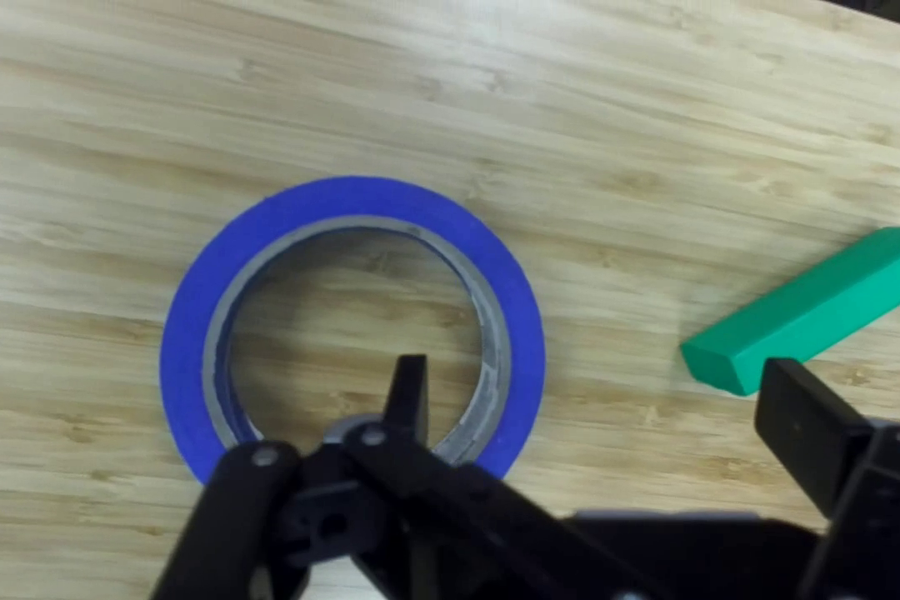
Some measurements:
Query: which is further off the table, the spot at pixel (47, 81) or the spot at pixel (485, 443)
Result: spot at pixel (485, 443)
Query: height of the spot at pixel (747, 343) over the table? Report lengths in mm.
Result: 24
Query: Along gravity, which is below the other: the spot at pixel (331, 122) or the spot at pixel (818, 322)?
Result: spot at pixel (331, 122)
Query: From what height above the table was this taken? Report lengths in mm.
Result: 185
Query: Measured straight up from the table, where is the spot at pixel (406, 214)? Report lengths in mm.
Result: 23
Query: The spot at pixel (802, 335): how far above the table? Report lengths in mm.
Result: 28
